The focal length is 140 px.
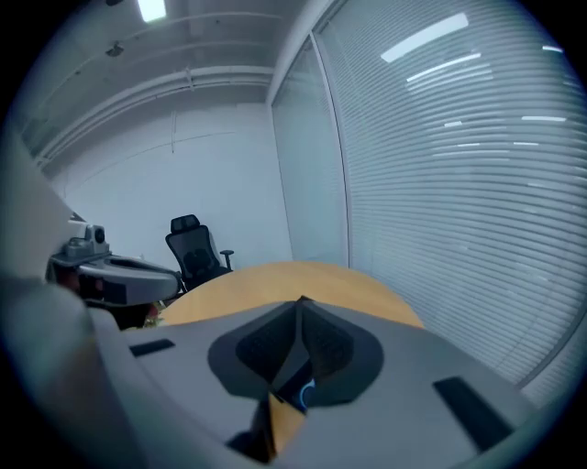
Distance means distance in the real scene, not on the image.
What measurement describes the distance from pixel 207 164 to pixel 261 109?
106.8 cm

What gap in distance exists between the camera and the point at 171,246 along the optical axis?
47.91 inches

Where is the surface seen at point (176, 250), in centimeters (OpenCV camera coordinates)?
(-133.5, 19.7, 125.3)

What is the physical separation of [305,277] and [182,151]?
81.73 inches

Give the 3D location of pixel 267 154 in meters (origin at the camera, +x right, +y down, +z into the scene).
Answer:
(-0.380, -1.035, 1.654)

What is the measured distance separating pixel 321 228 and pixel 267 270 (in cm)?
51.6

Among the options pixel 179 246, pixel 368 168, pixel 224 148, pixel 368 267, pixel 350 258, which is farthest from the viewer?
pixel 224 148

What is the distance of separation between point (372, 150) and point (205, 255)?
6.063 feet

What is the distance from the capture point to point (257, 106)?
1491 millimetres

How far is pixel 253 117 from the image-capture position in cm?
151.1

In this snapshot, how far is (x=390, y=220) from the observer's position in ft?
1.738

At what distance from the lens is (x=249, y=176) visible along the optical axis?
1652 millimetres

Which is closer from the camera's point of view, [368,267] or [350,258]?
[368,267]

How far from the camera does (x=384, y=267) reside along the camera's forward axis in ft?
1.960

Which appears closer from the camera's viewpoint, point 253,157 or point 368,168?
point 368,168

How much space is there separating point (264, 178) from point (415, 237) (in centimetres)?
170.6

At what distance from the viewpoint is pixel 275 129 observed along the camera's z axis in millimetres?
1477

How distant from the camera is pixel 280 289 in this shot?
1.973ft

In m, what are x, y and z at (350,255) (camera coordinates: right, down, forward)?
(0.334, 0.136, 0.810)

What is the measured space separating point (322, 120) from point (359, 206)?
601mm

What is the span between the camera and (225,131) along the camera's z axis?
4.747 feet

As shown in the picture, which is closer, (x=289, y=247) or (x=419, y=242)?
(x=419, y=242)

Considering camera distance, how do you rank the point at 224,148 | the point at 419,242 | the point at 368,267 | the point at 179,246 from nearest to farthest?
the point at 419,242 < the point at 368,267 < the point at 179,246 < the point at 224,148
